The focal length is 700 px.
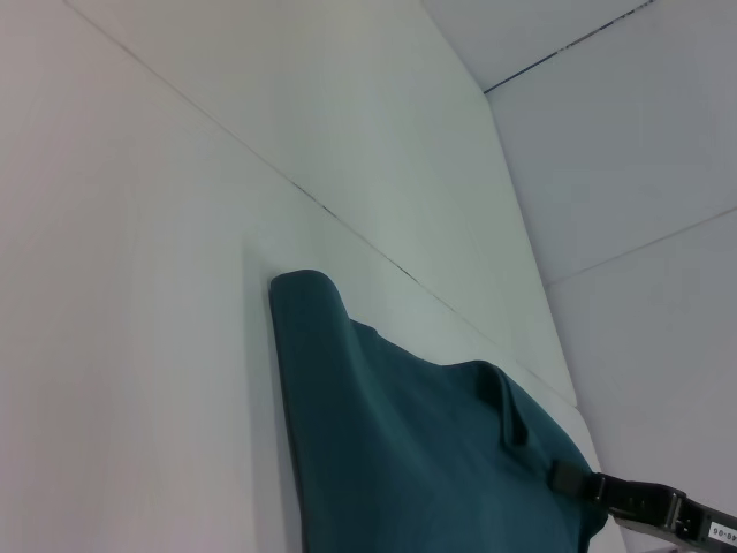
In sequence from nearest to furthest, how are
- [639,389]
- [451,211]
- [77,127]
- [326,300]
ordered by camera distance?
[77,127], [326,300], [451,211], [639,389]

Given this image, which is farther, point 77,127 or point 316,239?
point 316,239

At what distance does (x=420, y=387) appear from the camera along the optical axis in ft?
1.547

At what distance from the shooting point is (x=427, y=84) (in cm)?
88.9

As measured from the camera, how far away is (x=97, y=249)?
286 mm

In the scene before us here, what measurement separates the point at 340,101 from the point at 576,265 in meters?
0.534

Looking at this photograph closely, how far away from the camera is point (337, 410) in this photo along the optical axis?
34.6cm

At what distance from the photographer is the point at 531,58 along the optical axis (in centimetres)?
113.8

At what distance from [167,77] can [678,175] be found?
0.779m

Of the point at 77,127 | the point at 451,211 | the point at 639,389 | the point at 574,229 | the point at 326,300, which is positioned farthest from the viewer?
the point at 574,229

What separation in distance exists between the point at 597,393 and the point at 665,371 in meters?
0.088

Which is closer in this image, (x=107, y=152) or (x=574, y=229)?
(x=107, y=152)

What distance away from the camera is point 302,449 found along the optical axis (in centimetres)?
34.1

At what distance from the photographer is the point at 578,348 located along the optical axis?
95.6cm

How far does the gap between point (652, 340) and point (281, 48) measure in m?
0.619

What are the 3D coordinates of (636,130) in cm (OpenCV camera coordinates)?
(39.4, -21.6, 101.3)

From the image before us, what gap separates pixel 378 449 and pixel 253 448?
60 millimetres

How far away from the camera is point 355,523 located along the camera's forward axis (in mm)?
322

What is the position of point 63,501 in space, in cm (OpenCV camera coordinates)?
(-9.6, 7.2, 23.0)

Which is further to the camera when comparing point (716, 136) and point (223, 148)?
point (716, 136)

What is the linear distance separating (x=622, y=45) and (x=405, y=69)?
44.3 centimetres

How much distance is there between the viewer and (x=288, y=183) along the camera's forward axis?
1.493 feet

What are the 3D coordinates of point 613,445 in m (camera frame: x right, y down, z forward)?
(0.315, 0.205, 0.885)
